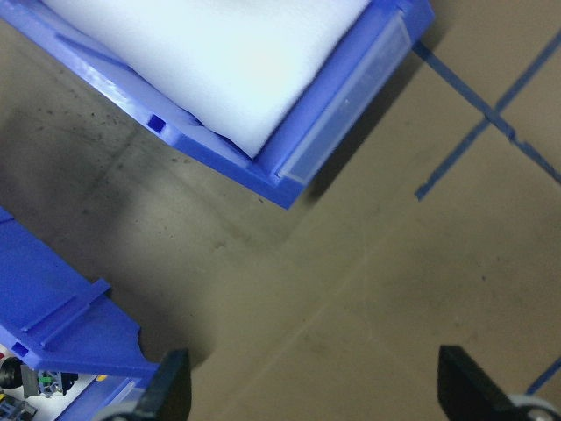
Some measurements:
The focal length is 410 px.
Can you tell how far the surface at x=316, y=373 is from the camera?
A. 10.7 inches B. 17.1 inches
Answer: B. 17.1 inches
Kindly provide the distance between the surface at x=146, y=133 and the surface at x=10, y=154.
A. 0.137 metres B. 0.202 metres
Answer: A. 0.137 metres
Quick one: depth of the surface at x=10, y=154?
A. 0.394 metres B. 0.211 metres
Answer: A. 0.394 metres
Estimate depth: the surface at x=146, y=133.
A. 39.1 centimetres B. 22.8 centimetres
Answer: A. 39.1 centimetres
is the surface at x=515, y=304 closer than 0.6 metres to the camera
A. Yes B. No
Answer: A. Yes
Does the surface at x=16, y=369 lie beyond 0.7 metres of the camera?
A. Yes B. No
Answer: B. No
